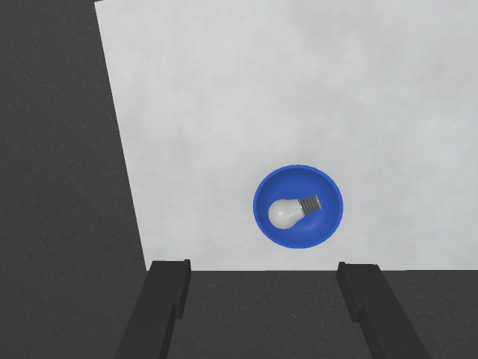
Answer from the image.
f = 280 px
- fingers to the bulb how far
Answer in meters. Roughly is fine.
- 0.13 meters.
- The bowl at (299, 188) on the left side of the tool? (Y/N)
- N.
- Distance, please: fingertips to the point at (163, 99). Answer in meters. Roughly is fine.
- 0.21 meters.
- Give the straight-line distance between the point at (454, 192) and the tool tip. Answer in meters. Roughly is fine.
- 0.23 meters.
- How much more forward travel do the fingers need to be level with the point at (1, 179)? Answer in meters. Roughly is fine.
- 0.20 meters.
- For the next grasp on the point at (1, 179), shift left or shift right?
- Left.
- what's the forward distance to the bowl from the fingertips along the approach axis
Answer in meters. Roughly is fine.
- 0.15 meters.
